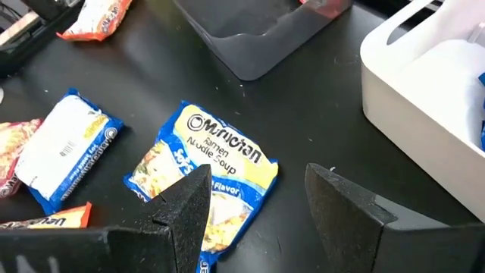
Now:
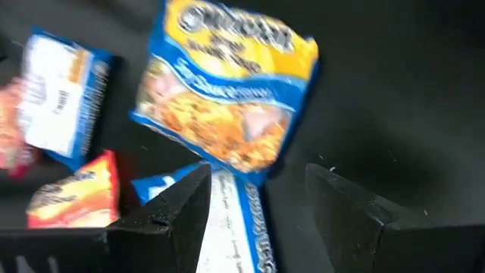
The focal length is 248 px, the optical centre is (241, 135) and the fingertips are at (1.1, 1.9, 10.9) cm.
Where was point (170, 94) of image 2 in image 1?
[162, 171]
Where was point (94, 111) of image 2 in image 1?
[89, 165]
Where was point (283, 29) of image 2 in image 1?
[256, 150]
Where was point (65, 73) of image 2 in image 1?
[81, 129]
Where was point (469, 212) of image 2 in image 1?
out of view
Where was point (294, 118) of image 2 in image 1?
[251, 215]
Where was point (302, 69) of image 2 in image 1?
[264, 181]
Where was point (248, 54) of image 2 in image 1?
[229, 160]
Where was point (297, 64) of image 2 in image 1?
[261, 176]
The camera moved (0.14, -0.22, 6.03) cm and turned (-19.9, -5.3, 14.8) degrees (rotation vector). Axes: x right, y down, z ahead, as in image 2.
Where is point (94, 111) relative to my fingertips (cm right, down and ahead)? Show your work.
Match in image 1: (89, 165)
Lens distortion: small
Without the rotation = (89, 165) rotated by (19.9, 5.3, -14.8) degrees = (121, 113)
Disparity in x = 121 - 94 = 27 px
Pixels from centre = 121 - 241 = -120 px
Depth = (focal length * move right - pixels from centre * move ahead) / disparity = (248 * 0.14 - (-120) * 6.03) / 27 = (34.72 - (-723.6)) / 27 = 758.32 / 27 = 28.1 cm
Right of the camera: about -16.9 cm
Down from the camera: about -2.7 cm
Offset = (right, down, depth) - fingertips = (-16.9, -2.7, 28.1) - (1.1, 1.9, 10.9) = (-18.0, -4.6, 17.2) cm
Between the fingers? no
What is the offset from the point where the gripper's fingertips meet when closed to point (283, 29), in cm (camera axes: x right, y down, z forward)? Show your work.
Match in image 1: (256, 150)
Lens distortion: small
Without the rotation = (256, 150) rotated by (19.9, 5.3, -14.8) degrees = (272, 55)
Disparity in y = 55 - 29 = 26 px
Pixels from centre = 55 - 135 = -80 px
Depth = (focal length * move down - pixels from centre * move ahead) / disparity = (248 * (-0.22) - (-80) * 6.03) / 26 = (-54.56 - (-482.4)) / 26 = 427.84 / 26 = 16.5 cm
Right of the camera = (x - centre x) * depth / focal length = (283 - 241) * 16.5 / 248 = 2.8 cm
Down from the camera = (y - centre y) * depth / focal length = (29 - 135) * 16.5 / 248 = -7.1 cm
Offset = (right, down, depth) - fingertips = (2.8, -7.1, 16.5) - (1.1, 1.9, 10.9) = (1.7, -9.0, 5.6) cm
Between the fingers? no
